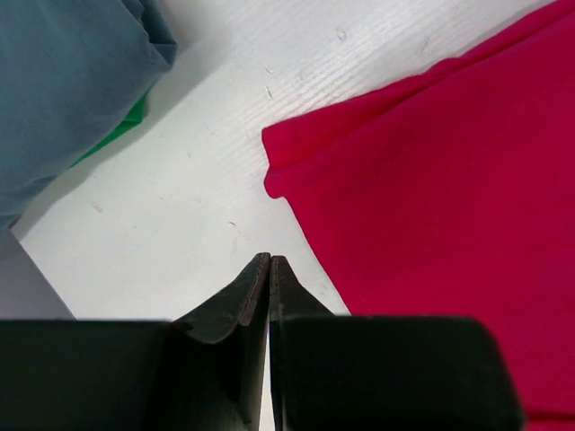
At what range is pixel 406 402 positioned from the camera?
3.1 centimetres

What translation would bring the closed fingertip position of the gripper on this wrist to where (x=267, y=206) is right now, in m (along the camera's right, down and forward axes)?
(-0.005, -0.026, 0.082)

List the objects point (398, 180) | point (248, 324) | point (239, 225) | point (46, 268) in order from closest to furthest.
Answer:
point (248, 324) < point (398, 180) < point (239, 225) < point (46, 268)

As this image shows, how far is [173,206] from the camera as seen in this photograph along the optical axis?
250mm

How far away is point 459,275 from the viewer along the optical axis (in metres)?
0.21

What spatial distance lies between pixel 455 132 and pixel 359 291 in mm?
112

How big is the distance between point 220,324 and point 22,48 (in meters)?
0.16

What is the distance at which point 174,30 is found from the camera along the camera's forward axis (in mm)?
210

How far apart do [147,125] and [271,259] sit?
151 millimetres

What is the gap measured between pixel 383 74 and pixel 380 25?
0.02 m

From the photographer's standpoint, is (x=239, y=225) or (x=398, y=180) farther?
(x=239, y=225)

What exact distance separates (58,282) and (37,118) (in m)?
0.19

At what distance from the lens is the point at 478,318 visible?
21.3cm

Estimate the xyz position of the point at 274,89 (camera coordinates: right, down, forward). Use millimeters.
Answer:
(-5, -77, 205)

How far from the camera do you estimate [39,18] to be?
14.7cm

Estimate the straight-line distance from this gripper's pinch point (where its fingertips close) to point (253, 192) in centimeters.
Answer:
8.9

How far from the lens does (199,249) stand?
0.841 feet

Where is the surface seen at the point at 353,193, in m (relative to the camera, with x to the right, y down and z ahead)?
(0.042, -0.017, 0.212)

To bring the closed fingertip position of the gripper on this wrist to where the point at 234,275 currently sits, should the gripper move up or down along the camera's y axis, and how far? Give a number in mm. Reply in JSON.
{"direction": "down", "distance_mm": 22}

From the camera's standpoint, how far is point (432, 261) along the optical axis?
0.21 meters

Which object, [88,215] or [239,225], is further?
[88,215]

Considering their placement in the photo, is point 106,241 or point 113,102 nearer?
point 113,102

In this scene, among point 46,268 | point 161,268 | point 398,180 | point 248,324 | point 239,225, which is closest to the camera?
point 248,324

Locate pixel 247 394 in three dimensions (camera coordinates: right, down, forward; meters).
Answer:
(-0.006, 0.031, 0.062)

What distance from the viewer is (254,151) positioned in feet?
0.72

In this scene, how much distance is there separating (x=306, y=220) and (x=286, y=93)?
0.08 meters

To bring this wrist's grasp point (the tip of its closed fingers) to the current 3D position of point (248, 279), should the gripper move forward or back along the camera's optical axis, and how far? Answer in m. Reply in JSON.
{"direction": "back", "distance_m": 0.037}
